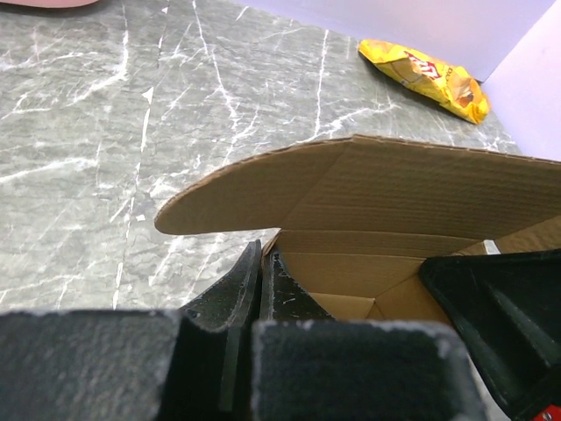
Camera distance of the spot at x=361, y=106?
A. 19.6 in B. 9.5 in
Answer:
A. 19.6 in
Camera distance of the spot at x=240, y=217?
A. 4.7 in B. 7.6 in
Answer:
A. 4.7 in
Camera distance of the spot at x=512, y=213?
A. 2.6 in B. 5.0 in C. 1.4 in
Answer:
B. 5.0 in
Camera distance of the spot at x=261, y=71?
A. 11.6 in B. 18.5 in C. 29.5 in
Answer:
B. 18.5 in
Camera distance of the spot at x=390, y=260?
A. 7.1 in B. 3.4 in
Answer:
A. 7.1 in
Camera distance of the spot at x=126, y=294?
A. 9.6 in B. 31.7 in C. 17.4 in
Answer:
A. 9.6 in
